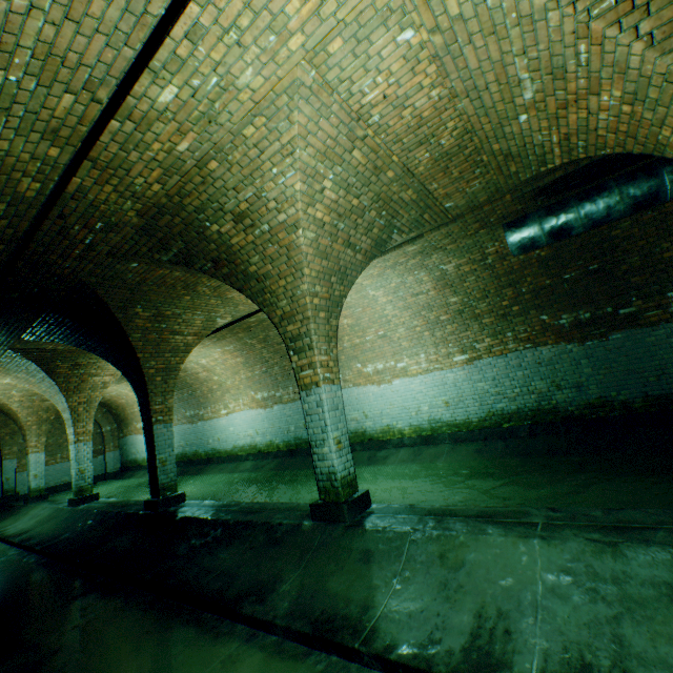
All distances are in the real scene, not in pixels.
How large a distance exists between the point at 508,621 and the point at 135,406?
19.8 metres

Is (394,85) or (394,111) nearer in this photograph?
(394,85)

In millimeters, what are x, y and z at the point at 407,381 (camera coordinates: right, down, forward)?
(1981, 1247, 9391)

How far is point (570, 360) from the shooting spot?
7.23 meters

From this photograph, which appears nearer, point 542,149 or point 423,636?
point 423,636

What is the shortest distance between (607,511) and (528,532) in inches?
34.0

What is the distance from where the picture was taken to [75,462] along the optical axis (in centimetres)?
1038

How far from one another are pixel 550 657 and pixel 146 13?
200 inches

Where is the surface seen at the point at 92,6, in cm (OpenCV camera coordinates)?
(-155, -209, 213)

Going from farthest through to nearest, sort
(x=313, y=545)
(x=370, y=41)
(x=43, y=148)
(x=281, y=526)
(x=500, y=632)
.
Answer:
1. (x=281, y=526)
2. (x=313, y=545)
3. (x=43, y=148)
4. (x=370, y=41)
5. (x=500, y=632)

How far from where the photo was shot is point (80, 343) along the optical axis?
25.7ft

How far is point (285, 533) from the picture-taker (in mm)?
4688

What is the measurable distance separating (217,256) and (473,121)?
3.72m

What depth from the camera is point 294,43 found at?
2576 millimetres

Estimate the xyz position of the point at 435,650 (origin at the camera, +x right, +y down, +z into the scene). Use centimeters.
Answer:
(73, 231, 248)

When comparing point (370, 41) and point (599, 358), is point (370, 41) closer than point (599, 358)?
Yes

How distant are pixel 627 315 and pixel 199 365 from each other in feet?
44.0

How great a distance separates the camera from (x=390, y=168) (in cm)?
438

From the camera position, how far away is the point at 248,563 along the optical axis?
445 centimetres

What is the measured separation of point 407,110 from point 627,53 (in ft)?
5.85

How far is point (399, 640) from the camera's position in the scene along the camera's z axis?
2.64 meters

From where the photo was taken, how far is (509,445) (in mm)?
7508

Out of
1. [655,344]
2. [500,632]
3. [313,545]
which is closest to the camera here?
[500,632]
